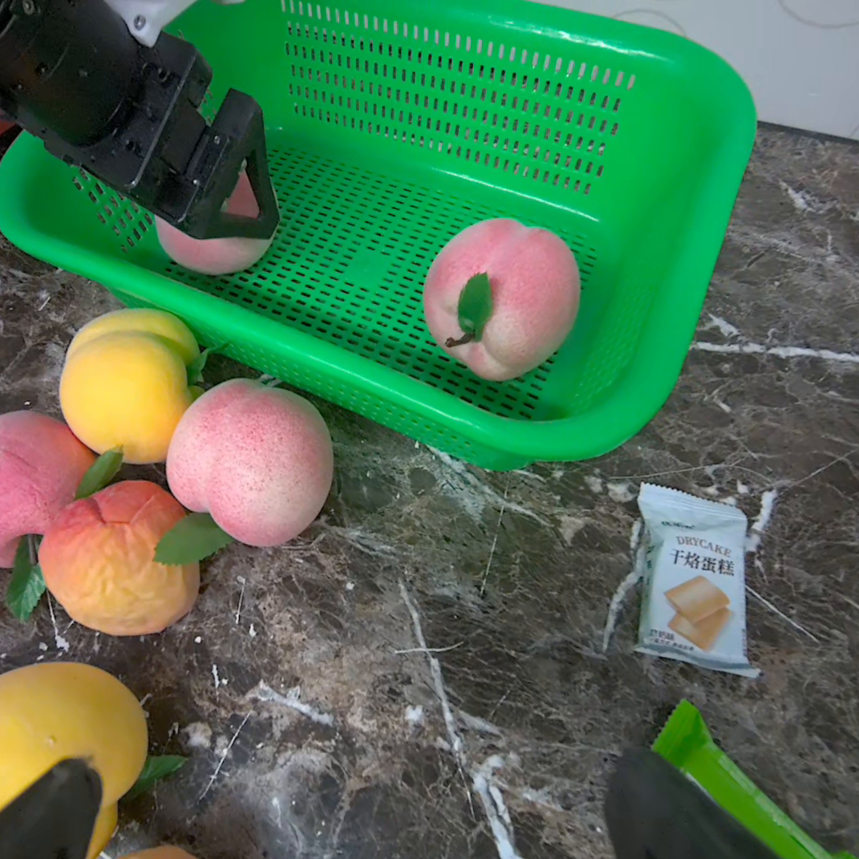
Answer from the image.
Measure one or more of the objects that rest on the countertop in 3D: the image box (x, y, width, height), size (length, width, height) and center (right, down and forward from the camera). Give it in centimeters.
1. wrinkled orange peach: [38, 480, 161, 156]; [6.1, 6.1, 6.8]; [-14.7, 6.6, 25.2] cm
2. white snack packet: [637, 484, 123, 194]; [8.3, 5.1, 1.7]; [13.0, 7.1, 28.9] cm

